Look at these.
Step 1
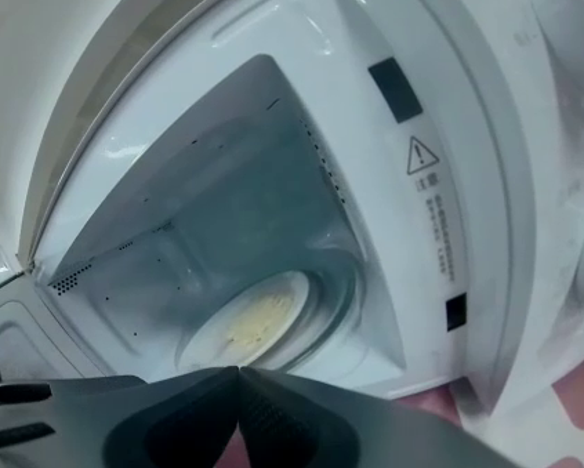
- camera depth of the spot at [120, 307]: 21 centimetres
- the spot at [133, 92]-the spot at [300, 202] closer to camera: the spot at [133, 92]
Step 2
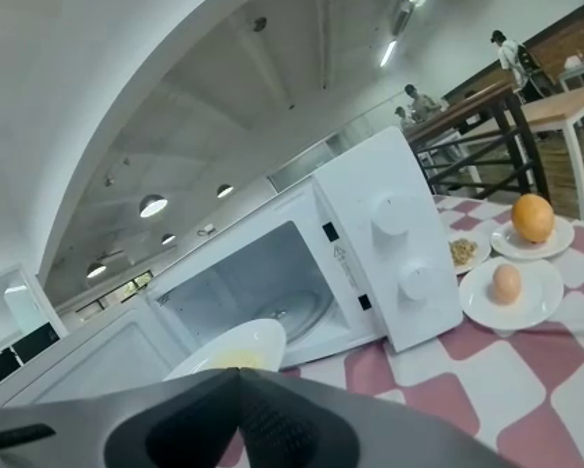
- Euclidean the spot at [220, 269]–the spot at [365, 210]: 45 centimetres
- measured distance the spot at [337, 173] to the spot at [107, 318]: 36 centimetres
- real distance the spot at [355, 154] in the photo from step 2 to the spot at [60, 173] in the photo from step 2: 217 centimetres
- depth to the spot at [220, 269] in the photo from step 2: 54 centimetres
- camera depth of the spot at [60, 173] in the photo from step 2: 106 centimetres
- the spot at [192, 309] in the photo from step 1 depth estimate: 32 centimetres
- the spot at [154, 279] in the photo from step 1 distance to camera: 29 centimetres
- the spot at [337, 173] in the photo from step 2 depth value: 20 centimetres
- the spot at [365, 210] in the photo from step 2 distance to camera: 21 centimetres
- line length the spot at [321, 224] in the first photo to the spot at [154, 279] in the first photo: 29 centimetres
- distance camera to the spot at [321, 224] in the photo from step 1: 34 centimetres
